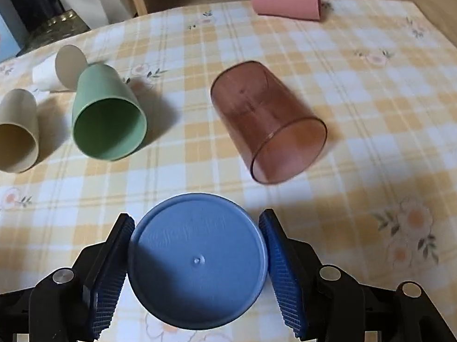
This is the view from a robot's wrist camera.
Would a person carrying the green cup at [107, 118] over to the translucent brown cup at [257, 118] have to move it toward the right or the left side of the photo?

right

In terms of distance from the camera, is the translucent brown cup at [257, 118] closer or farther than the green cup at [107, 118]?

closer

